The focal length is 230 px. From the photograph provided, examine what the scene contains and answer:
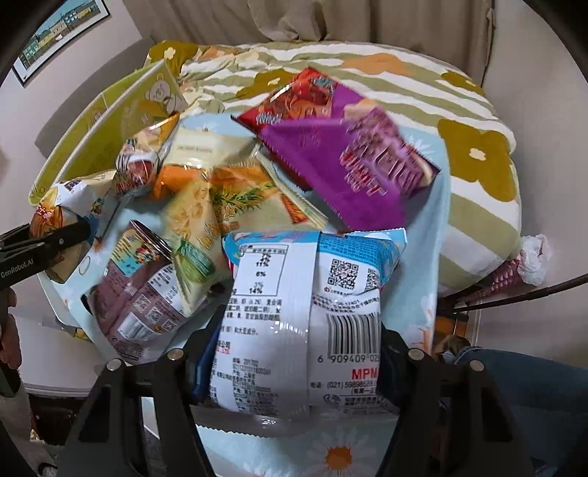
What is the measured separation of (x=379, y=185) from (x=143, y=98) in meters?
0.37

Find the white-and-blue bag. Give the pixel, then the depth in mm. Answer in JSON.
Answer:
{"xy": [305, 323], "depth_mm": 77}

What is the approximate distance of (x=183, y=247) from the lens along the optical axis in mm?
140

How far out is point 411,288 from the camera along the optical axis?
0.13 m

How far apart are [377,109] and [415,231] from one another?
0.10 m

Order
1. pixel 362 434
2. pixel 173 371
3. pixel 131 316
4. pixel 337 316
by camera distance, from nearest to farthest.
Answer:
pixel 173 371 → pixel 337 316 → pixel 362 434 → pixel 131 316

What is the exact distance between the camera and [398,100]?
517mm

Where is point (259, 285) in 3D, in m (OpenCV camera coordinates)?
(-0.014, 0.014, 0.088)

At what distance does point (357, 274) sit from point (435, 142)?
241 millimetres

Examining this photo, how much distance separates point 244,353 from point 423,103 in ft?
2.52

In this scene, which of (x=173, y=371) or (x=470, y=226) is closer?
(x=173, y=371)

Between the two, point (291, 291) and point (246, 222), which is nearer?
point (291, 291)

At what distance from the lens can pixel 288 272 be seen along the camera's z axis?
8.9cm

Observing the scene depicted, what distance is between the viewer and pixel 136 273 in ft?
0.47

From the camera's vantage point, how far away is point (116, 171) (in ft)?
0.66

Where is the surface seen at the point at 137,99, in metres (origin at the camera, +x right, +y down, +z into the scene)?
(-0.240, -0.231, 0.224)

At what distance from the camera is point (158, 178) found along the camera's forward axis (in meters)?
0.20

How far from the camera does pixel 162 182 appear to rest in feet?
0.65
